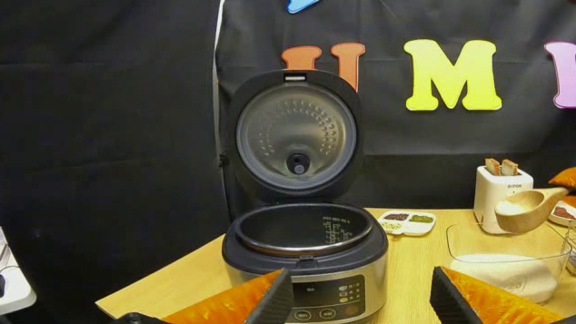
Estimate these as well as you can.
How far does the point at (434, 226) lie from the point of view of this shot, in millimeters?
645 millimeters.

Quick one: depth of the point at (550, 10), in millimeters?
Around 577 millimeters.

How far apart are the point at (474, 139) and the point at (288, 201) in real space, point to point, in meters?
I'd say 0.673 meters.

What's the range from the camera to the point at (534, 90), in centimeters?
66.7 centimeters from the camera.

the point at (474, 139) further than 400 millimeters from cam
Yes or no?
yes

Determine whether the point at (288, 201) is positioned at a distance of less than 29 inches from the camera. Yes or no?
yes

